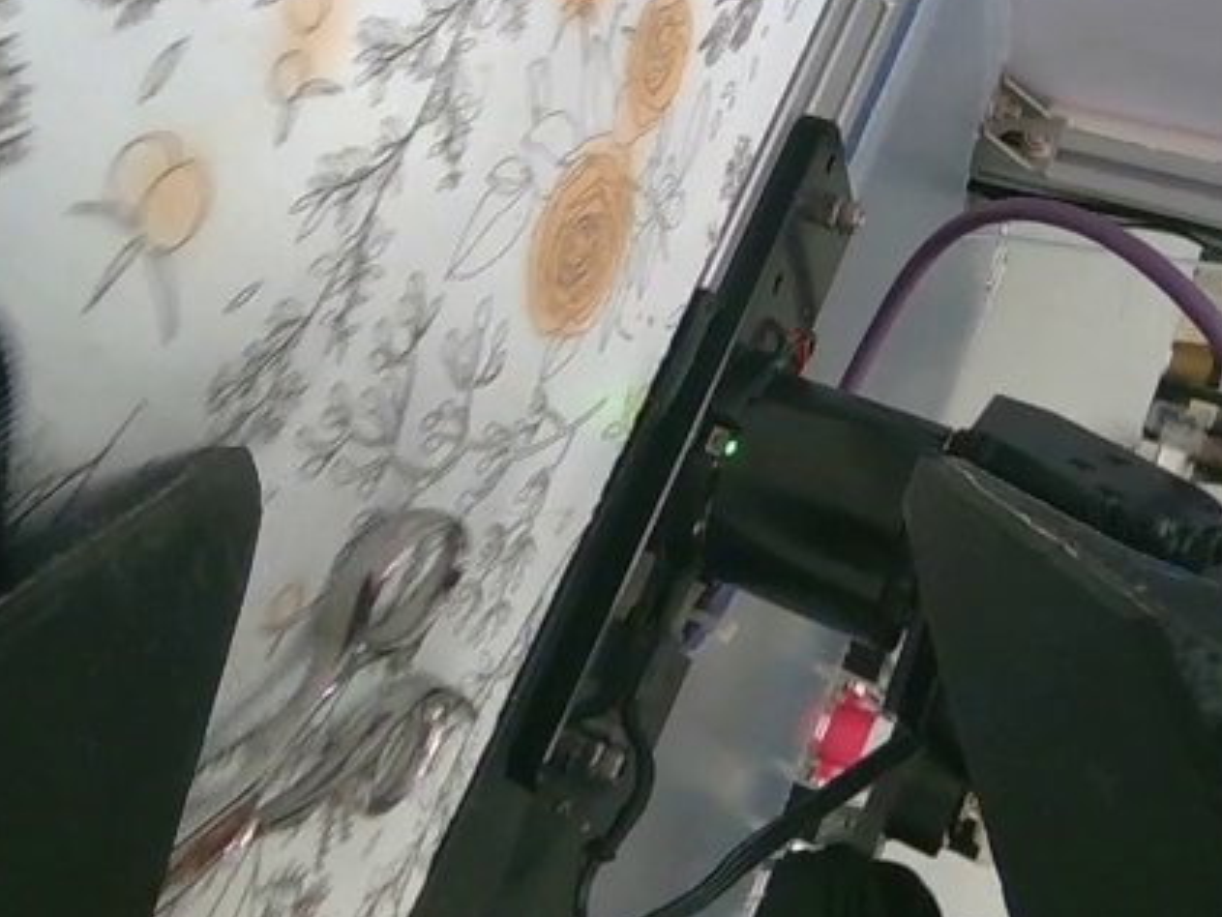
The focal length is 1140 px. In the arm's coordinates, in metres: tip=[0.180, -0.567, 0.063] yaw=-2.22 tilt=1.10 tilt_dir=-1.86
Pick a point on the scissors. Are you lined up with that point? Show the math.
Scissors: at (396, 567)
Going straight down, the gripper lands at: (333, 389)
Offset right in the picture ≈ 0.010 m
Offset up in the picture ≈ -0.043 m
Picture right, in the arm's axes = (cos(yaw), sin(yaw)) = (cos(-2.22), sin(-2.22)) = (-0.605, -0.797)
Picture up, in the arm's axes = (-sin(yaw), cos(yaw)) = (0.797, -0.605)
Move = offset right × picture right + offset up × picture up = 0.010 × (-0.605, -0.797) + (-0.043) × (0.797, -0.605) = (-0.040, 0.018) m
New position = tip + move = (0.180, -0.567) + (-0.040, 0.018) = (0.140, -0.549) m
Distance to move = √((-0.040)² + 0.018²) = 0.044 m
Lined up (within 0.02 m)? 0.044 ≥ 0.02, so no
